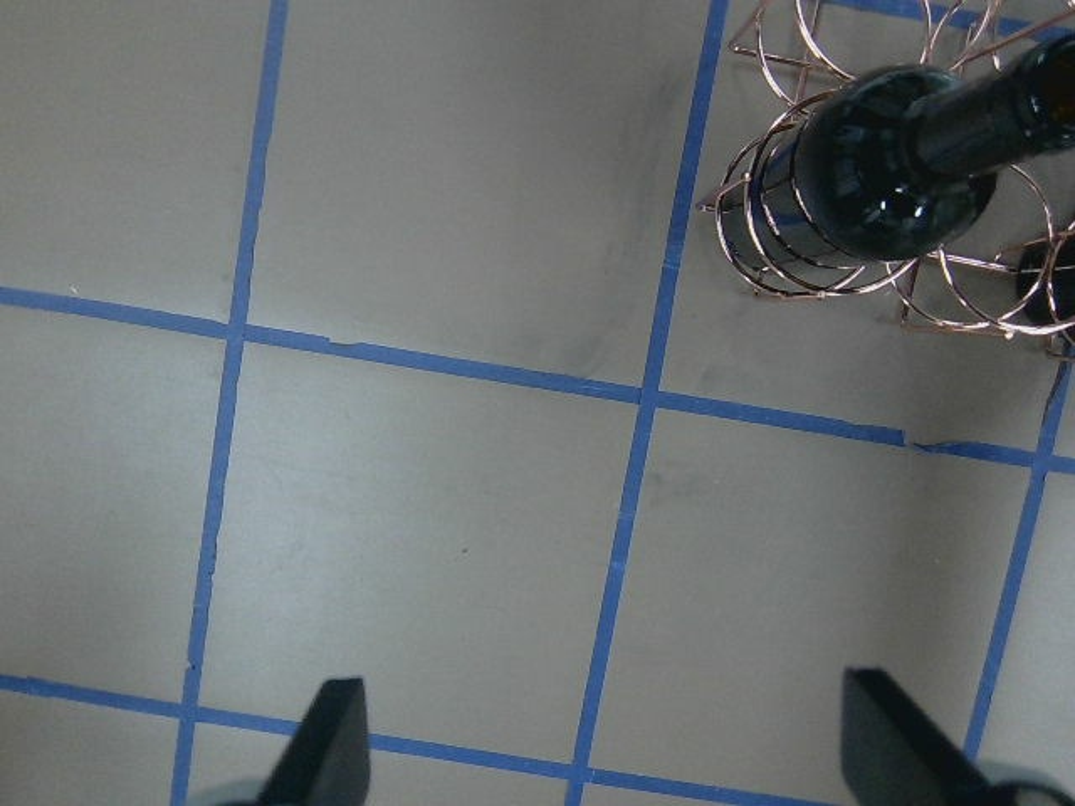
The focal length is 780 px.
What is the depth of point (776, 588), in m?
0.470
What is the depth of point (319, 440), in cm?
46.1
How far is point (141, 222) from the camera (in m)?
0.448
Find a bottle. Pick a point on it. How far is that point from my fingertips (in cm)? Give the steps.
Where the fingertips would meet: pixel (600, 690), depth ≈ 16.0 cm
Bottle: pixel (886, 175), depth ≈ 27.3 cm
Ahead = object depth - fingertip depth = 27.3 - 16.0 = 11.3 cm
Right of the fingertips ≈ 10.8 cm
Down from the fingertips ≈ -13.8 cm
Total distance = √(ahead² + right² + down²) = √(11.3² + 10.8² + (-13.8)²) = 20.9 cm
